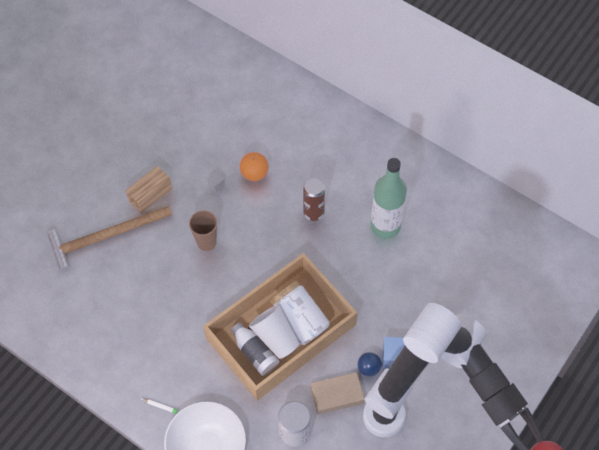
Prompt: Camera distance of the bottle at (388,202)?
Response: 2.48 m from the camera.

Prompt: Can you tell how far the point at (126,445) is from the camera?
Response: About 3.29 m.

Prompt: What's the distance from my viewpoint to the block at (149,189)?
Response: That's 2.65 m.

